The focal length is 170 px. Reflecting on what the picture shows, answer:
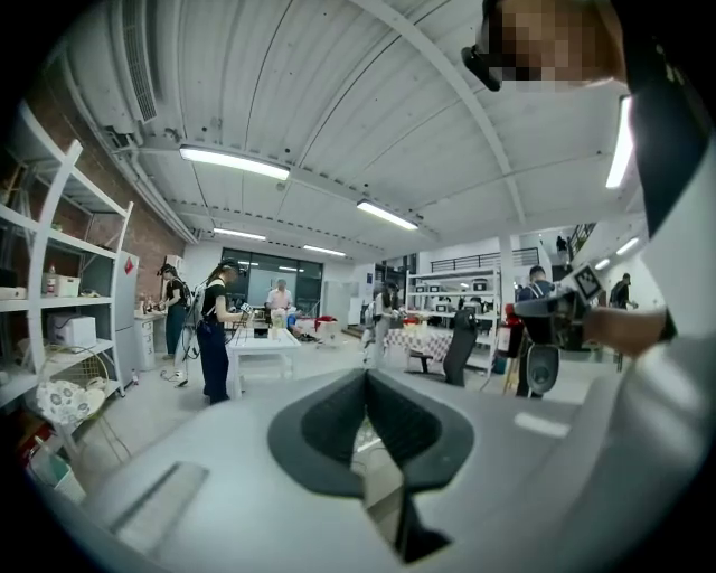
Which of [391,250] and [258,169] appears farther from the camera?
[391,250]

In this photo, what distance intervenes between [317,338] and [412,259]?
3939 mm

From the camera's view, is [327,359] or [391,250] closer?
[327,359]

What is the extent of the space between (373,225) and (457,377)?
10.848 feet

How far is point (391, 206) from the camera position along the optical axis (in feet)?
9.321

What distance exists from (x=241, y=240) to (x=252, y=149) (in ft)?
11.019

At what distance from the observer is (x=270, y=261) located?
442.9 centimetres

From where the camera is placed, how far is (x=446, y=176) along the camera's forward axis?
190.0cm

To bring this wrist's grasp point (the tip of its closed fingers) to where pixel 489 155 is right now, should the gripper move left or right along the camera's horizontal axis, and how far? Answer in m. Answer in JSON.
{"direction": "right", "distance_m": 1.463}

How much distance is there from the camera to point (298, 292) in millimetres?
4793

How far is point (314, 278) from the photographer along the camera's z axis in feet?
16.107

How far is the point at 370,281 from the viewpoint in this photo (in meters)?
5.284

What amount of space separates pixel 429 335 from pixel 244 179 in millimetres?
3504

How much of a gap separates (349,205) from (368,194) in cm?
49.9

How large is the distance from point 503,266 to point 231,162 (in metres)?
4.347

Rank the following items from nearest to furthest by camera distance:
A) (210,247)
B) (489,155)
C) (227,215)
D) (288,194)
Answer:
(489,155) < (288,194) < (227,215) < (210,247)

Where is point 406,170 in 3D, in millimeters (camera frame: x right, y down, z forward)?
(586, -1509, 1914)

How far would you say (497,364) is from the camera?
2.360 m

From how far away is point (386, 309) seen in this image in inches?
98.75

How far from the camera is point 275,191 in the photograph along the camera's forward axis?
95.18 inches

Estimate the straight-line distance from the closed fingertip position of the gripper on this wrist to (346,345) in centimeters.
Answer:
436.6

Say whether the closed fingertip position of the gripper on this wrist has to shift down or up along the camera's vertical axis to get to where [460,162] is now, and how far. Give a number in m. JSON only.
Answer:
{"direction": "up", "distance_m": 1.559}

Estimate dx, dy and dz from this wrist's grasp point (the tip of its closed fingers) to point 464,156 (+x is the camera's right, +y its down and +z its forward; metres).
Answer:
(1.193, -1.571, 1.385)

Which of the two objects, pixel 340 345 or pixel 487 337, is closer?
pixel 487 337

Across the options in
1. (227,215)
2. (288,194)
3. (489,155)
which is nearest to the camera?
(489,155)

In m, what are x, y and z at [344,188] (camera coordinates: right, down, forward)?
(-0.261, -1.445, 2.285)

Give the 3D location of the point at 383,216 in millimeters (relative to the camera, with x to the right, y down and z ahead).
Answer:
(331, -1074, 2479)
